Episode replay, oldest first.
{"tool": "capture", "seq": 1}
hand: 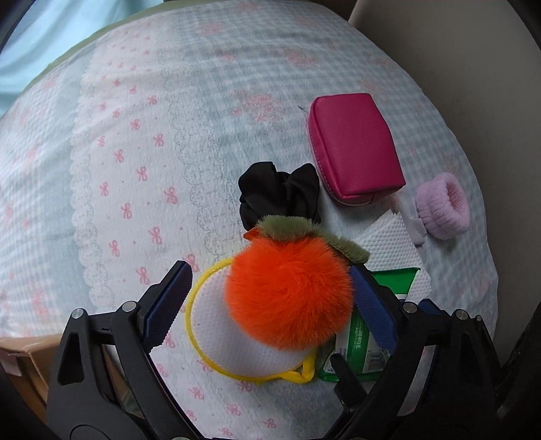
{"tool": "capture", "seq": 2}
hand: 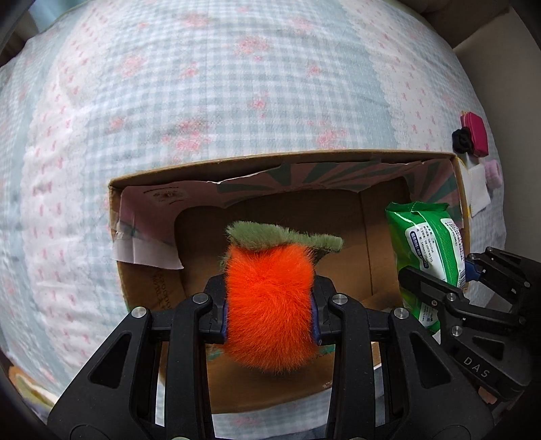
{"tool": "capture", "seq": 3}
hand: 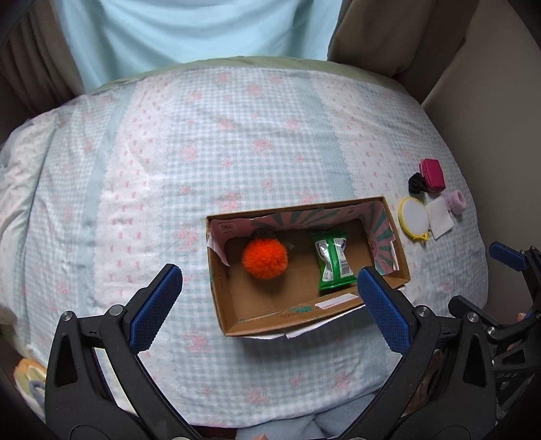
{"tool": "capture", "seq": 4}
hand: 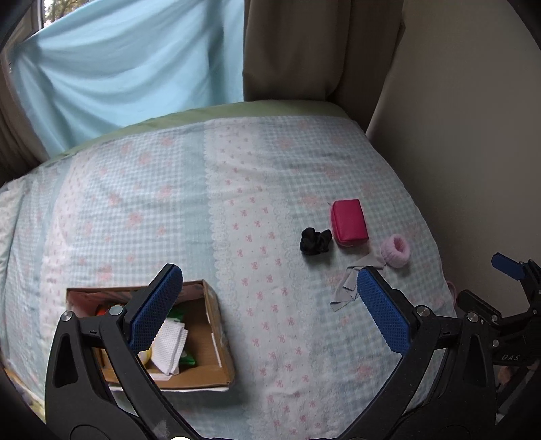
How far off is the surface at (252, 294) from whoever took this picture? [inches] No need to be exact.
15 inches

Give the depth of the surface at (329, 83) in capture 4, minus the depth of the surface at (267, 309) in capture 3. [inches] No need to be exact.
14 inches

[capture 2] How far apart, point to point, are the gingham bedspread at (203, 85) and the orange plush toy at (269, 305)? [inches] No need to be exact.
9 inches

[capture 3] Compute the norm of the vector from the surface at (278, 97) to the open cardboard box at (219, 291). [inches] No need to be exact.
21 inches

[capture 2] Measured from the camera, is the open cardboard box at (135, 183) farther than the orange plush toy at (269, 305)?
yes

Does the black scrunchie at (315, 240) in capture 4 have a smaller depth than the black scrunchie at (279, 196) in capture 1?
no

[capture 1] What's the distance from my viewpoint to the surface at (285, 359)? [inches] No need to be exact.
5 inches

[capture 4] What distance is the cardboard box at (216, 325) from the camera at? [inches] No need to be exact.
11 inches

